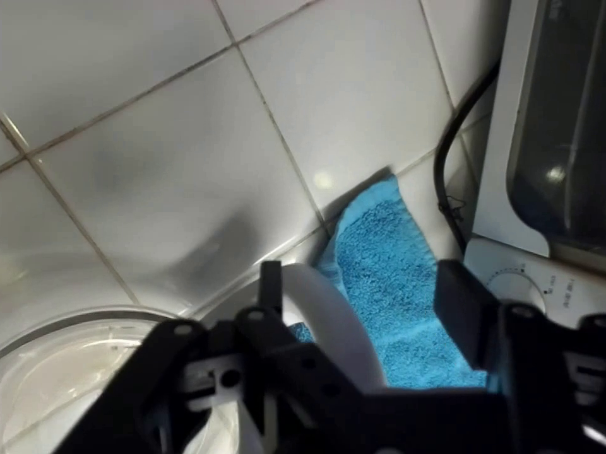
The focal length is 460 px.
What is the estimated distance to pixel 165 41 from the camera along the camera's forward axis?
212 mm

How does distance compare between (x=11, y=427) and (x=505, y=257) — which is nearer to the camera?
(x=11, y=427)

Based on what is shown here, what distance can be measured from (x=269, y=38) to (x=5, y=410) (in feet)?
0.738

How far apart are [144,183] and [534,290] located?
21.2cm

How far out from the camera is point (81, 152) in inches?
8.14

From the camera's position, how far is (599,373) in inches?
4.64

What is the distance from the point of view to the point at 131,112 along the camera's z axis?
21.2 centimetres

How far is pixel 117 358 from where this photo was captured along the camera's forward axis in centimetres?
23.6

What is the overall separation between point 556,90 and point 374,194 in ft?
0.360

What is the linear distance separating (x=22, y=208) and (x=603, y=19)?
291 mm

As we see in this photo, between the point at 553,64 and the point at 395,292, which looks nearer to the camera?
the point at 553,64

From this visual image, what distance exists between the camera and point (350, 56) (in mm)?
255

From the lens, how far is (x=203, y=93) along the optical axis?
22.5cm

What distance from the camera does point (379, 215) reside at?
283mm

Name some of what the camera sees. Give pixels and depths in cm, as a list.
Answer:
- pale handle (335, 324): 17.7 cm
- white oven (590, 145): 24.6 cm
- tiled counter (148, 169): 22.2 cm
- blue cloth (391, 277): 30.0 cm

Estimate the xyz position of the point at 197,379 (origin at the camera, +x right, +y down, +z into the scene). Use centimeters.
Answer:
(-2.6, 3.7, 11.2)

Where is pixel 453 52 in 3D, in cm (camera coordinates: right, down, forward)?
(9.0, -10.5, 28.6)

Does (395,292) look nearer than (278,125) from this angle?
No
